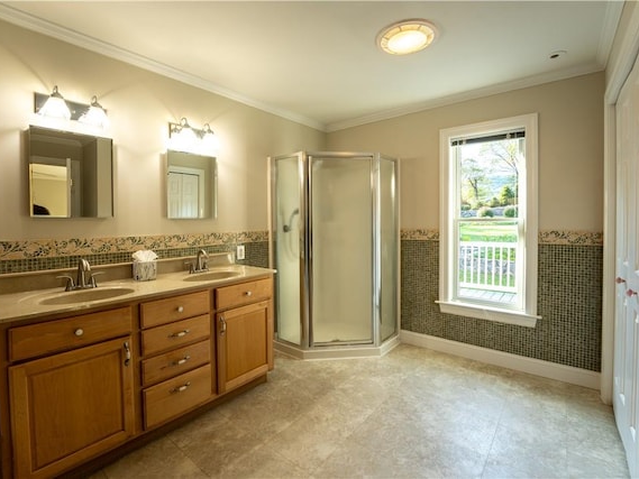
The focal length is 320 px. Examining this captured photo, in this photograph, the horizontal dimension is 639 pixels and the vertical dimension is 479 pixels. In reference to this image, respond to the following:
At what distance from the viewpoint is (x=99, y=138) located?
2038mm

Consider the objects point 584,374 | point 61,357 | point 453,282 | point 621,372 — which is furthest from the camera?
point 453,282

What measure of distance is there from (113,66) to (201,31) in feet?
2.26

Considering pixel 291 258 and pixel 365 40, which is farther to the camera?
pixel 291 258

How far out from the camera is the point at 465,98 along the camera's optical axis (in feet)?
9.75

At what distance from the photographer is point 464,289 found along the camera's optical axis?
10.4 feet

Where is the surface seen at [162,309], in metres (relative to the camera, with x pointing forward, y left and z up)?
(1.82, 0.90, -0.40)

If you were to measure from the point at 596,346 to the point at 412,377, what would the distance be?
4.45 feet

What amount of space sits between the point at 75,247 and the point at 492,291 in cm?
331

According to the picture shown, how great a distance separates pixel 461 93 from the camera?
295 centimetres

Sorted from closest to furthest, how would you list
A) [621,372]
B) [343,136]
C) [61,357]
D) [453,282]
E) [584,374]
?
1. [61,357]
2. [621,372]
3. [584,374]
4. [453,282]
5. [343,136]

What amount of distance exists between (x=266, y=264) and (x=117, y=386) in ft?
5.74

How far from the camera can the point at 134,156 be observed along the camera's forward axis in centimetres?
225

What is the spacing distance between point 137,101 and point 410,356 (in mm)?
3095

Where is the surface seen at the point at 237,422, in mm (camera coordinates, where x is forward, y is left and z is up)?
(2022, 519, -1153)

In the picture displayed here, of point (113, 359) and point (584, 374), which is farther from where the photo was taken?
point (584, 374)

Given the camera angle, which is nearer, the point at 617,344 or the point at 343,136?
the point at 617,344

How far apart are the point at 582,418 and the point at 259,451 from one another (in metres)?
2.00

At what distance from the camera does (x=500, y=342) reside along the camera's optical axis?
114 inches

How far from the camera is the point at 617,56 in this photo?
6.18 ft

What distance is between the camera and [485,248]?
302 cm

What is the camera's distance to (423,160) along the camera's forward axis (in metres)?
3.23

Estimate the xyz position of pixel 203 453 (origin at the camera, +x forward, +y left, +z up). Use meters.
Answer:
(1.74, 0.63, -1.17)
